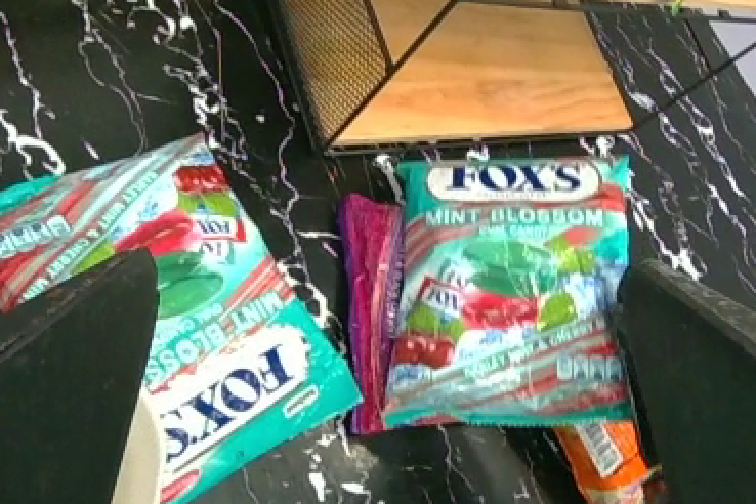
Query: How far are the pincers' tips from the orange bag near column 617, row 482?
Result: approximately 36.5 centimeters
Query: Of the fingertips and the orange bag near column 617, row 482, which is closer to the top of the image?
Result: the fingertips
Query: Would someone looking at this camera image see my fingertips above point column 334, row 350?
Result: yes
